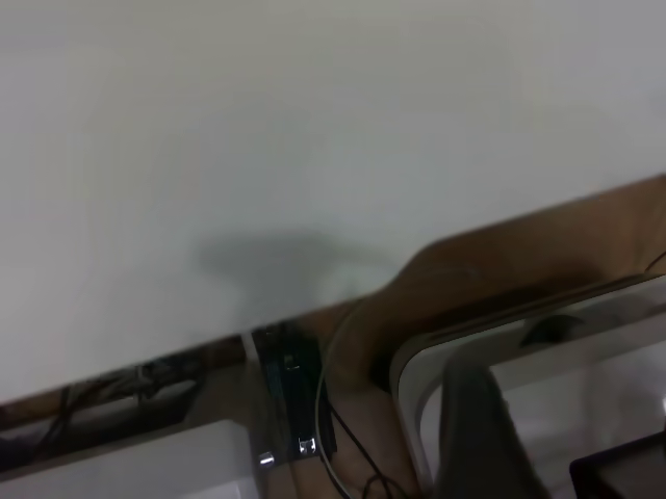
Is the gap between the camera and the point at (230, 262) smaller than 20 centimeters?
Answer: no
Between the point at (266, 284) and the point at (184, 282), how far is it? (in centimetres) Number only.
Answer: 6.0
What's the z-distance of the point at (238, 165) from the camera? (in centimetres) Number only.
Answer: 46.8
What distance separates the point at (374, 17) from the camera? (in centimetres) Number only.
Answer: 46.7
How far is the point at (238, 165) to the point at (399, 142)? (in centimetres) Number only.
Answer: 12.0
